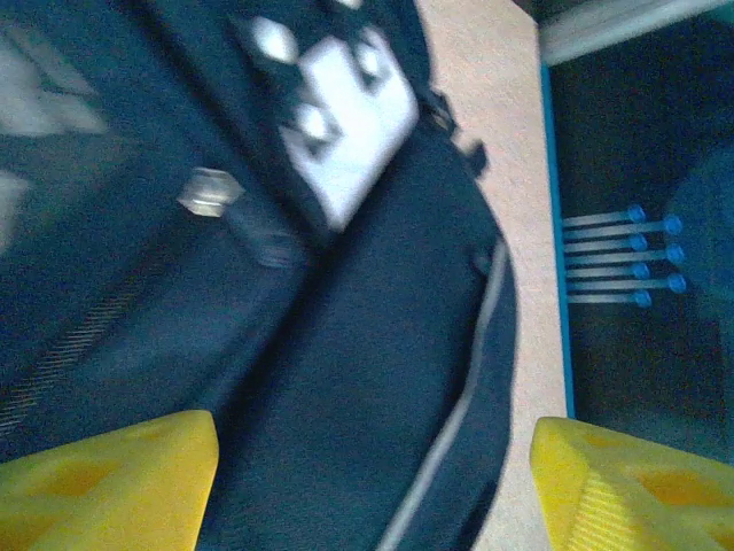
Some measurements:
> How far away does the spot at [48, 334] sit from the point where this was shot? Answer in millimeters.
Approximately 117 millimeters.
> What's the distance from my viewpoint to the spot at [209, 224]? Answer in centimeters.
Approximately 14.5 centimeters.
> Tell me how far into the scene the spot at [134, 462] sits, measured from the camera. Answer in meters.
Approximately 0.069 meters.
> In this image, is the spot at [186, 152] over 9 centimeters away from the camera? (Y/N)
Y.
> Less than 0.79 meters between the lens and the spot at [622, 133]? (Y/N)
Y.
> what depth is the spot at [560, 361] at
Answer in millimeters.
Approximately 597 millimeters.
